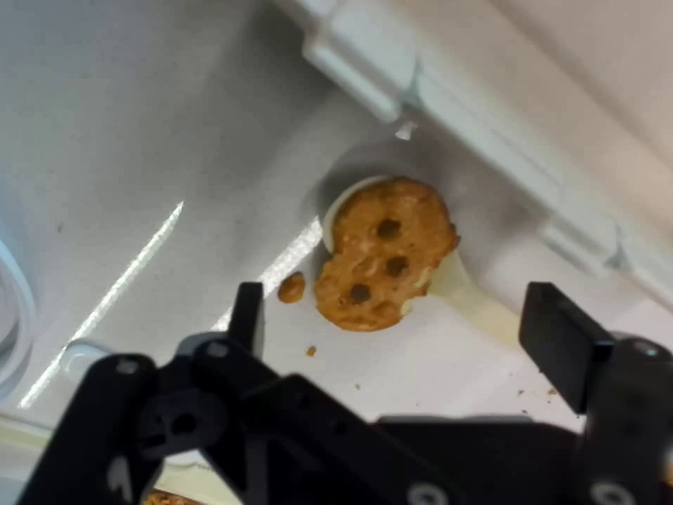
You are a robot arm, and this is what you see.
[request] Which side of the broken crumb near (292, 287), right or left in the camera view, faces away from the pale spoon near (474, 305)? Format: JSON
[reply] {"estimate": "left"}
[request] Sweeping your eyes across the image from left to right, which do you reach first, the broken crumb near (292, 287) or the pale spoon near (474, 305)? Format: JSON
[reply] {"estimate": "the broken crumb"}
